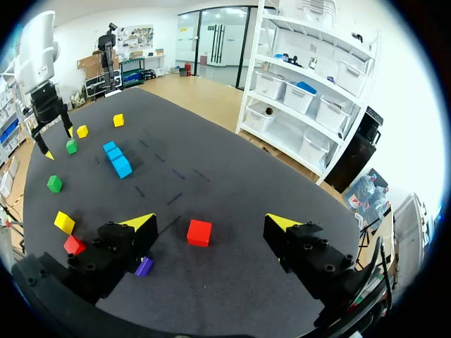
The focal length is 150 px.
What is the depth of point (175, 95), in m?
2.356
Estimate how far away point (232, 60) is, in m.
2.692
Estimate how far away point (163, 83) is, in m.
2.834
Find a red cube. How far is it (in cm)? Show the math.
Pixel: (199, 233)
Edges: (187, 231), (210, 235)
Span in pixels = sqrt((210 - 187)^2 + (235 - 231)^2) = 23 px
Physical span ≈ 3.1 cm
Depth = focal length * physical span / span in pixels = 150 * 3.1 / 23 = 20.2 cm
